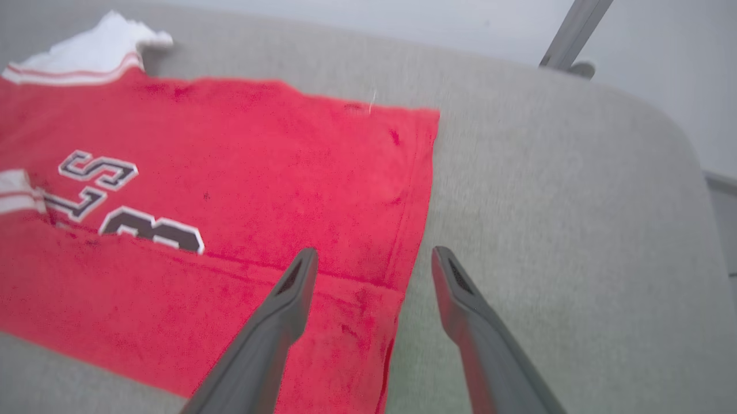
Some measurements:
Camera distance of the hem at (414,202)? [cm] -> 22.9 centimetres
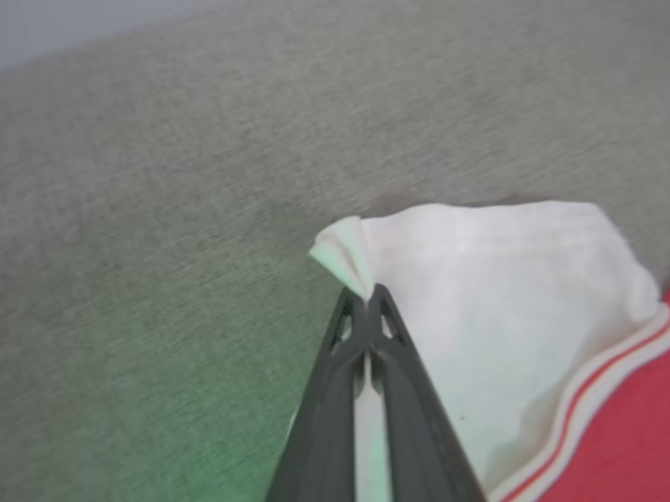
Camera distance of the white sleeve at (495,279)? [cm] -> 13.9 centimetres
